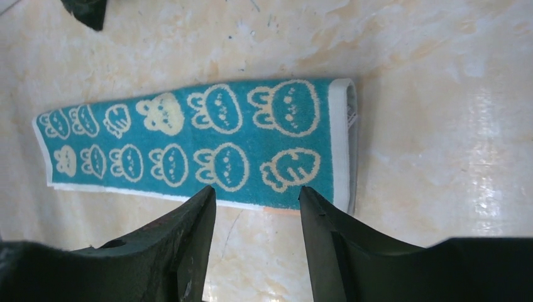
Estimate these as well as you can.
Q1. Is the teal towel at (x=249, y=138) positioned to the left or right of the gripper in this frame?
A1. left

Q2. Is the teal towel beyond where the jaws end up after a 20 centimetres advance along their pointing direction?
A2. No

